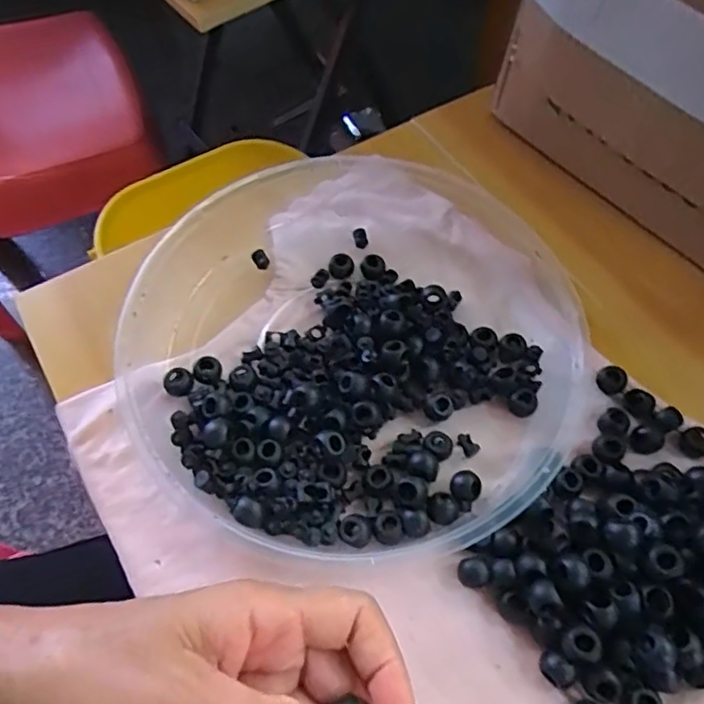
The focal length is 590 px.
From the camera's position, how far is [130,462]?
0.304 m

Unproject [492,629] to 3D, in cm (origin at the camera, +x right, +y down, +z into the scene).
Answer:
(6.4, 12.6, 26.6)

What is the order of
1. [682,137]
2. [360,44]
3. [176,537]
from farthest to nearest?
[360,44] → [682,137] → [176,537]

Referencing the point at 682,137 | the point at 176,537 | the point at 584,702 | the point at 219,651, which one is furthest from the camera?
the point at 682,137

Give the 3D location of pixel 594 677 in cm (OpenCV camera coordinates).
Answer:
(10.3, 13.8, 24.8)

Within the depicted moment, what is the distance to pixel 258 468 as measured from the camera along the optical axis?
292mm

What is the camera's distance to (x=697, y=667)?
0.245m

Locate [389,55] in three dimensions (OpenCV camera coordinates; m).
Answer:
(0.053, -0.423, 0.838)

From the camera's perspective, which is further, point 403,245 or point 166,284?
point 403,245

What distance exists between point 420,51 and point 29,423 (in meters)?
0.787

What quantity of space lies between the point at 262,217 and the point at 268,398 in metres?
0.126

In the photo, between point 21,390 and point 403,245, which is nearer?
point 403,245

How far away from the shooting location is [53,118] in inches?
33.24

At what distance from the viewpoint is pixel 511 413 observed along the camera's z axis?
12.54 inches

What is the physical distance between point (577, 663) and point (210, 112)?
1.130 m

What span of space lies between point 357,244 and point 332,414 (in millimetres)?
123

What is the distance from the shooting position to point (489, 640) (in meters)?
0.264

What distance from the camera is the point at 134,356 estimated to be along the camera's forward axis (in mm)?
321

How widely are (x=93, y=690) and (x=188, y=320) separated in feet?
0.670

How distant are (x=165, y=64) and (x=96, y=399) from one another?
897 mm

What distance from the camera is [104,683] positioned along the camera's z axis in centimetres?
18.6

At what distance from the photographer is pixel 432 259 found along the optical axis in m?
0.367

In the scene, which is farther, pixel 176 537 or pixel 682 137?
pixel 682 137
